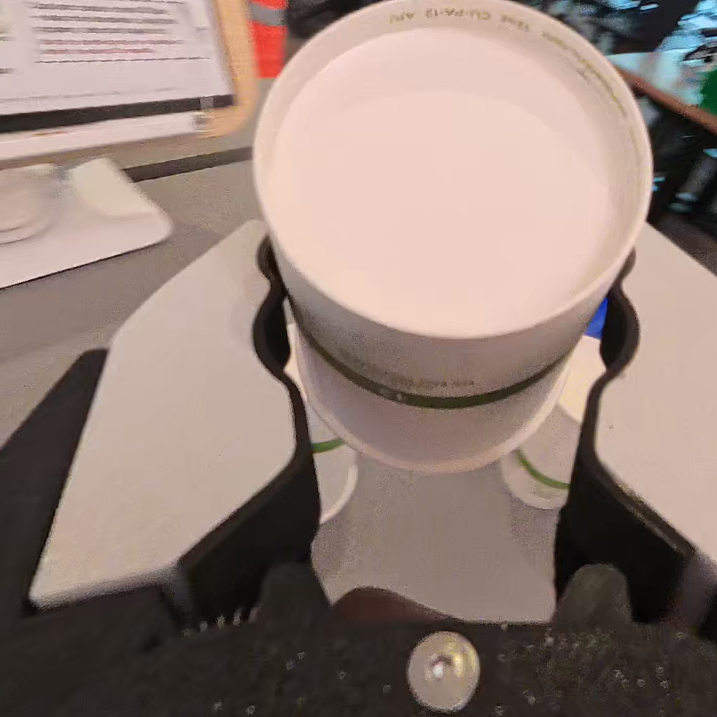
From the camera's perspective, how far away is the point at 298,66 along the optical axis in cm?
9.1

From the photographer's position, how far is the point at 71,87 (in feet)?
1.280

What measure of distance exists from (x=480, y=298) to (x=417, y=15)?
0.170 feet

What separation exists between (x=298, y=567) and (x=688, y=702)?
0.122 ft

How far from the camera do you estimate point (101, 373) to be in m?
0.092

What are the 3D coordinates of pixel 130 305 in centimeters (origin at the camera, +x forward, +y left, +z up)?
(48.8, 17.1, 4.9)

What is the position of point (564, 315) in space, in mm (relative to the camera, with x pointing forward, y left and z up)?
(80, -30, 7)

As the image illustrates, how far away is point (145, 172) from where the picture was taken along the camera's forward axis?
61.0 cm

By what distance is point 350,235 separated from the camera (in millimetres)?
87

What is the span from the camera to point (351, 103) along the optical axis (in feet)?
0.298

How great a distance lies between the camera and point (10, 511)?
7.6cm

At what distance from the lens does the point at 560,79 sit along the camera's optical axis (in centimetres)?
8.8

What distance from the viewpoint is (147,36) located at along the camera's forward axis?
1.369 feet

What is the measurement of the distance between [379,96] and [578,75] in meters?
0.033

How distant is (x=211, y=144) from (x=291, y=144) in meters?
0.641

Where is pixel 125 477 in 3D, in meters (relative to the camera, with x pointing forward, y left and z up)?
(0.078, 0.026, -0.012)
